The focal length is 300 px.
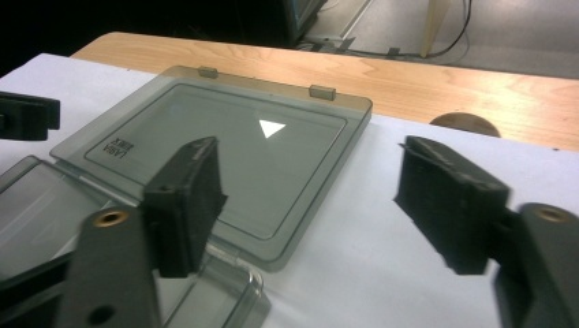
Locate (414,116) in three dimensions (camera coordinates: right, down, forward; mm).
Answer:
(105, -40, 247)

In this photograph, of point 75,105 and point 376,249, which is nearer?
point 376,249

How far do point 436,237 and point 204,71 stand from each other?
0.923 feet

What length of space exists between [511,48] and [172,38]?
149.5 centimetres

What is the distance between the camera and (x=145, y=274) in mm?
56

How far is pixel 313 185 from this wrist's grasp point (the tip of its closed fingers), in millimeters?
85

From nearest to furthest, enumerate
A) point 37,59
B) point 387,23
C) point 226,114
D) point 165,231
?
point 165,231 < point 226,114 < point 37,59 < point 387,23

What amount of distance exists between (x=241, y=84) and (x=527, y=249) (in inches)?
10.40

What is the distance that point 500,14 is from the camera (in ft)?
4.894

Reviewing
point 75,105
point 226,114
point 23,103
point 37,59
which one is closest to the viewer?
point 23,103

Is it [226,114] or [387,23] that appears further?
[387,23]

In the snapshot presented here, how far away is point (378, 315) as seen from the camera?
0.465 feet

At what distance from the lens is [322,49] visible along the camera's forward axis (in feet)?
5.424

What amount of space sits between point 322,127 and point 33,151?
0.281 metres

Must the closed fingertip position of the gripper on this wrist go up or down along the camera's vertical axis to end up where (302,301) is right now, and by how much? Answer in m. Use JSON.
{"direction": "down", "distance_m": 0.062}

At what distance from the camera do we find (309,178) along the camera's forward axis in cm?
19.9

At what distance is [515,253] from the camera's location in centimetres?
6.4

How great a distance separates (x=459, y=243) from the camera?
0.074m

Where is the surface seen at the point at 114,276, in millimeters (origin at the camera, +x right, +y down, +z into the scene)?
(-32, 21, 54)

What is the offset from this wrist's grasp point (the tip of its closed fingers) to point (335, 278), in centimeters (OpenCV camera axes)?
(1.6, 5.2, 4.4)

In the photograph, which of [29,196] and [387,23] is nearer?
[29,196]

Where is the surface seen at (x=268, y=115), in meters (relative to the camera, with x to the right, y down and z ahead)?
(-0.017, -0.042, 0.251)

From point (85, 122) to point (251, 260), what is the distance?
0.815 ft

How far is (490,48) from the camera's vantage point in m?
1.337

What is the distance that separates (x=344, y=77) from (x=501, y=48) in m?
1.434

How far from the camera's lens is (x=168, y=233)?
0.073 metres

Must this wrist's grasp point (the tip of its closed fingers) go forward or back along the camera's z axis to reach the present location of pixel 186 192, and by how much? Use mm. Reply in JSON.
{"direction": "back", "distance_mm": 38}
